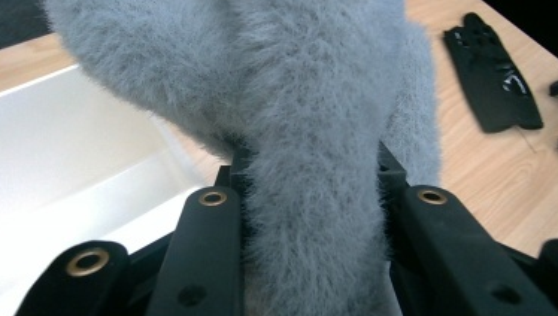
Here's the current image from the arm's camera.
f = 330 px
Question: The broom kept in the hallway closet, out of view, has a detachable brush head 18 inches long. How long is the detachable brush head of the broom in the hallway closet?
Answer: 18 inches

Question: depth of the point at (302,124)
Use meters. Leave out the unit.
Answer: 0.078

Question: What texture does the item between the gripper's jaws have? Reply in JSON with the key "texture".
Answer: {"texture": "fuzzy"}

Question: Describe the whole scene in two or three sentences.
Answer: A black gripper is holding a soft, fluffy grey item above a light wood-look surface. A white open container sits on the left, and a flat black object lies at the upper right.

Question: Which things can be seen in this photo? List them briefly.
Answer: Fluffy grey item, white container, black object, black gripper, wood-look surface

